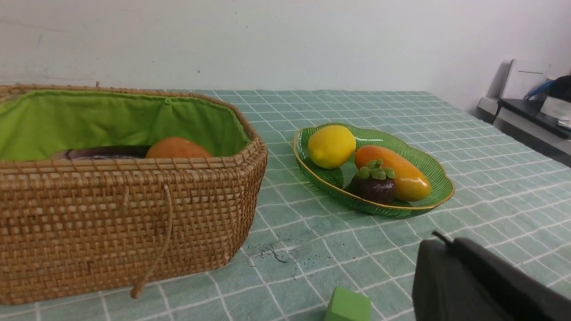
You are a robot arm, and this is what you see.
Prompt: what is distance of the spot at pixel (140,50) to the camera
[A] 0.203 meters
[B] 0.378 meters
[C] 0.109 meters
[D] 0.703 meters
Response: D

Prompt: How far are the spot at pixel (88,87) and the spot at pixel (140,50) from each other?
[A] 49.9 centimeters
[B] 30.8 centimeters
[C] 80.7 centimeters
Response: B

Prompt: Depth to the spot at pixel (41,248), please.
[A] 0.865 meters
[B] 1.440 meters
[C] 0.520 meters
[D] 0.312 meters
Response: D

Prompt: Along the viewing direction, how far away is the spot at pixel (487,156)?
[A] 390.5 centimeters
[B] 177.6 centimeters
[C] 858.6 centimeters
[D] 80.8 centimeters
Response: D

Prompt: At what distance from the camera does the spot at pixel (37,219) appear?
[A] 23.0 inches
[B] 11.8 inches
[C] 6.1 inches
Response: B

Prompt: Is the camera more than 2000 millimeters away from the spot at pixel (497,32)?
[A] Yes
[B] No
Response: B

